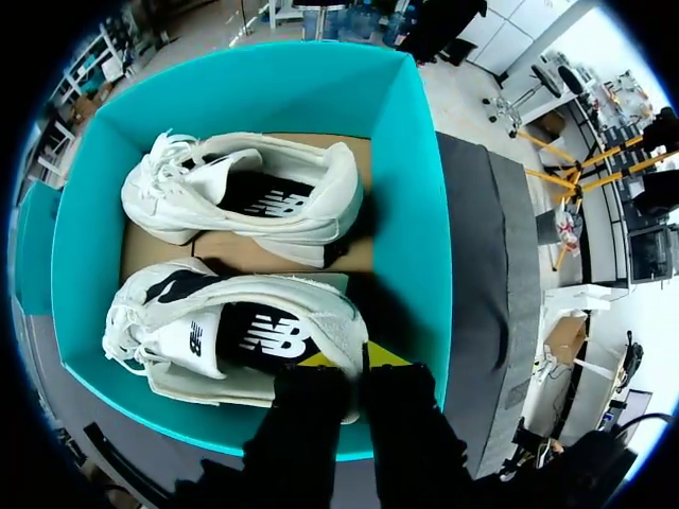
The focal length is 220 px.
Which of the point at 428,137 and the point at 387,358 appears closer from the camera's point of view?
the point at 387,358

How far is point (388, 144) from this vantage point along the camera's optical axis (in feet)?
0.62

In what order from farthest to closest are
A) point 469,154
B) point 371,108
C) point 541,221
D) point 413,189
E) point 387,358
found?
point 541,221, point 469,154, point 371,108, point 413,189, point 387,358

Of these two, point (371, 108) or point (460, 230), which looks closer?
point (371, 108)

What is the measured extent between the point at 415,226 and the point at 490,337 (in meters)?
0.24

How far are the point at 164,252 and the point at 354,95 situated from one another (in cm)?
28.1

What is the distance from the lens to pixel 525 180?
1.054 feet

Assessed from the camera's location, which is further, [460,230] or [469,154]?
[469,154]

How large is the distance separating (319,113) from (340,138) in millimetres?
47

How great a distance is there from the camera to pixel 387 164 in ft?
0.64

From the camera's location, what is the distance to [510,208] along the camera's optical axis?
0.30 meters

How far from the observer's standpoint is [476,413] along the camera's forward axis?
254mm

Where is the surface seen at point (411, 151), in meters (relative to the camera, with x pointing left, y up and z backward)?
(-0.040, 0.080, -0.145)

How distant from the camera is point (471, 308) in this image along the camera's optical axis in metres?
0.27

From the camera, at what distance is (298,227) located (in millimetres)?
132

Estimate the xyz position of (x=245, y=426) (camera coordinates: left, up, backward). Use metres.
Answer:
(0.072, -0.108, -0.102)

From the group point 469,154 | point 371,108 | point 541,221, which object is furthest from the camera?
point 541,221

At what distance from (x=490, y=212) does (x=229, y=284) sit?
337 millimetres

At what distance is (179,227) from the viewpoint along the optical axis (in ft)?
0.42

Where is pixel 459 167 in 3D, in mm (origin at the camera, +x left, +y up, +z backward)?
(-154, 140, -285)

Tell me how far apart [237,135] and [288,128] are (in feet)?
0.41

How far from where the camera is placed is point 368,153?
0.25m

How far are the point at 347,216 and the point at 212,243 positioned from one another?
0.17 meters
